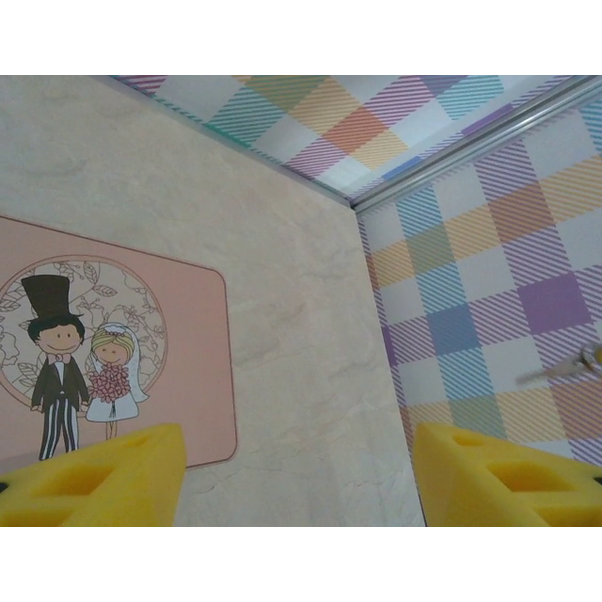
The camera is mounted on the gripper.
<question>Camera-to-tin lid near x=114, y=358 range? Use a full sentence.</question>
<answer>The picture puts the tin lid near x=114, y=358 at a depth of 26.6cm.</answer>
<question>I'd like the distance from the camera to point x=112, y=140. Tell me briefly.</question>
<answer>From the viewpoint of this photo, point x=112, y=140 is 42.0cm away.</answer>
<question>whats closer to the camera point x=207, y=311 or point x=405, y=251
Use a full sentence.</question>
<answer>Between point x=207, y=311 and point x=405, y=251, the one that comes first in depth is point x=207, y=311.</answer>
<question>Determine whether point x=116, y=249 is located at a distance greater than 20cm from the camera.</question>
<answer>yes</answer>
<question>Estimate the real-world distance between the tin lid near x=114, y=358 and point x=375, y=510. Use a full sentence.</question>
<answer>A straight line from the tin lid near x=114, y=358 to point x=375, y=510 would be 49.3cm long.</answer>
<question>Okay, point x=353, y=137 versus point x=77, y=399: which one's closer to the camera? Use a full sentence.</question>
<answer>Between point x=77, y=399 and point x=353, y=137, the nearer to the camera turns out to be point x=77, y=399.</answer>
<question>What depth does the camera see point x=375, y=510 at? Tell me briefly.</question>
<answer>The scene depth at point x=375, y=510 is 57.5cm.</answer>
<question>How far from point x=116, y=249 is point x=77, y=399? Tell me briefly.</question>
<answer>From point x=77, y=399 to point x=116, y=249 it is 11.7cm.</answer>
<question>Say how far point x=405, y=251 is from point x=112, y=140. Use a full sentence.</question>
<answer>In the real scene, point x=405, y=251 and point x=112, y=140 are separated by 60.7cm, point to point.</answer>
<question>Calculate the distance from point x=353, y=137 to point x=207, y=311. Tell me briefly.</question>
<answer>The distance separating point x=353, y=137 and point x=207, y=311 is roughly 48.4cm.</answer>
